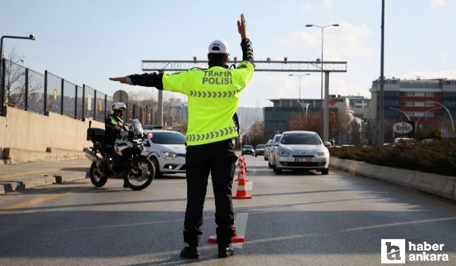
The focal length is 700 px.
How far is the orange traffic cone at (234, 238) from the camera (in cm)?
751.6
